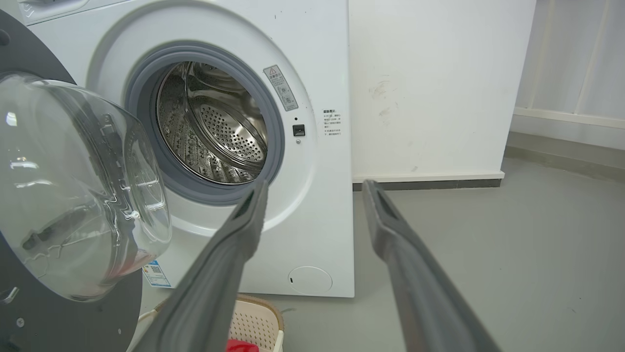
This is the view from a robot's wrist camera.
(1) how about the spot at (341, 246), is it farther than 300 mm from the camera
Solution: yes
(2) Estimate the distance from the camera to the spot at (560, 157). Use mm.
Solution: 1253 mm
(3) Estimate the depth separation of the spot at (537, 81) relative to the spot at (393, 90). Use mm.
Solution: 242 mm
